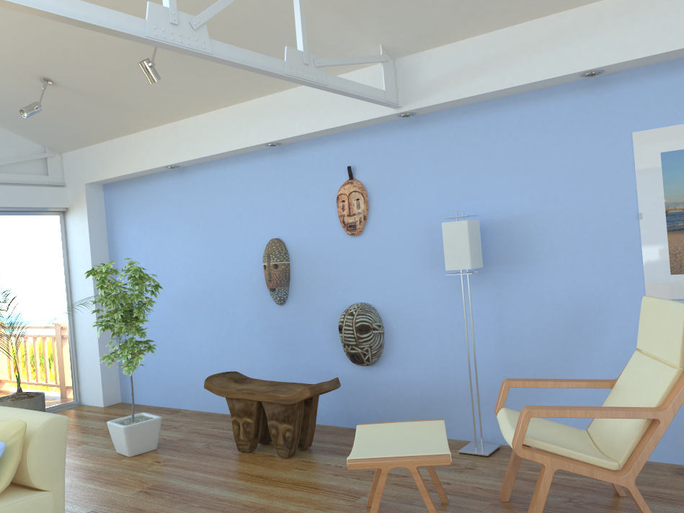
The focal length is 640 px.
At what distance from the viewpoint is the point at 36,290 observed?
629cm

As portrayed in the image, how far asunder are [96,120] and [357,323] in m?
3.05

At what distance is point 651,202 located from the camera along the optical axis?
349 centimetres

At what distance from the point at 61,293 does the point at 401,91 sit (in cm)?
423

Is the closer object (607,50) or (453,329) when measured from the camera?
(607,50)

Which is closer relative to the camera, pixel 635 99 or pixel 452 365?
pixel 635 99

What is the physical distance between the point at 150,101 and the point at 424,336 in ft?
9.50

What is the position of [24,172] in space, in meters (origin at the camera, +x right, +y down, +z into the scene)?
(-3.08, -0.81, 6.23)

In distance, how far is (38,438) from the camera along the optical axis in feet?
9.88

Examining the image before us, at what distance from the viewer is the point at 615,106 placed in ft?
11.8

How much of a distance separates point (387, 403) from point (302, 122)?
2.12 m

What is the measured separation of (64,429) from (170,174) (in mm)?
3165

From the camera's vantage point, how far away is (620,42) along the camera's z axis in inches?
132

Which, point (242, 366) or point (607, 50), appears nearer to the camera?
point (607, 50)

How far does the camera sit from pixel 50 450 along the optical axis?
3044 mm

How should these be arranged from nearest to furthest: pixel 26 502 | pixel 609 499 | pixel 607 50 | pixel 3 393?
pixel 26 502
pixel 609 499
pixel 607 50
pixel 3 393

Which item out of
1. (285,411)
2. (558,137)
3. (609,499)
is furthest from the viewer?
(285,411)

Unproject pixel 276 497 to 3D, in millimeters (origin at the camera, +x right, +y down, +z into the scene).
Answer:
(-361, 1329, 3538)

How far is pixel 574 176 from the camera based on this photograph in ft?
12.3

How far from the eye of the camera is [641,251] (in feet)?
11.6

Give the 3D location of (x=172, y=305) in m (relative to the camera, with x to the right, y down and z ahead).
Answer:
(-1.56, 0.45, 5.93)

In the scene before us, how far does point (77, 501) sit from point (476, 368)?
2.51 metres

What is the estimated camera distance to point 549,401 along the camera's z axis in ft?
12.8
